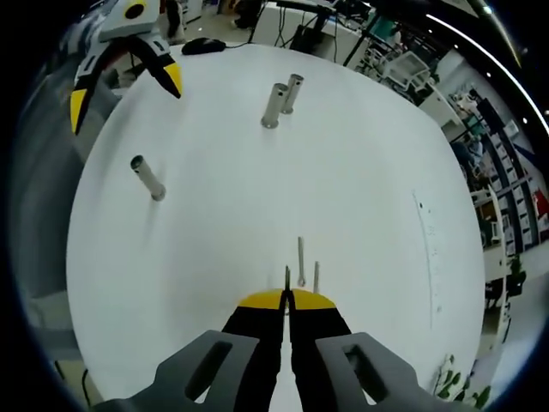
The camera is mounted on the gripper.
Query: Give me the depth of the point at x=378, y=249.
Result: 8.7 in, roughly.
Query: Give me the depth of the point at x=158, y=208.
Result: 6.4 in, roughly.
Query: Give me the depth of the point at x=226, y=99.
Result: 9.4 in, roughly.
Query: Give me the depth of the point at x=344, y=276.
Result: 7.6 in, roughly.
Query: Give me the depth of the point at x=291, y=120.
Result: 10.0 in, roughly.
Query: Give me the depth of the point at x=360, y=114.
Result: 12.8 in, roughly.
